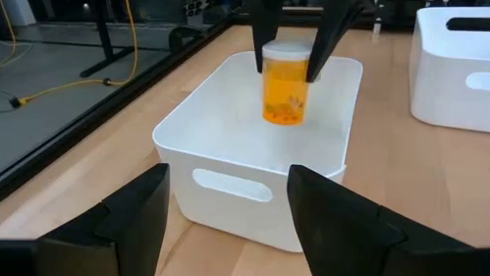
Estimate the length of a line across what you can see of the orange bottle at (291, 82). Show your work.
Physical size: about 3.7 cm
Edge pixels: (263, 81), (307, 84)
Size in pixels = sqrt((307 - 263)^2 + (84 - 81)^2) = 44 px
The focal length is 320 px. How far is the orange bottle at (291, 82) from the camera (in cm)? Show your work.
Depth = focal length * physical size / size in pixels = 320 * 3.7 / 44 = 26.9 cm
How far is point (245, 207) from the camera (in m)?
0.23
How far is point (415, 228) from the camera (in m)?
0.06
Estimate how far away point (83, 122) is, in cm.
40.8
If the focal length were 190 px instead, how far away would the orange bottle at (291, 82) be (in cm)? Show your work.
Depth = focal length * physical size / size in pixels = 190 * 3.7 / 44 = 16.0 cm
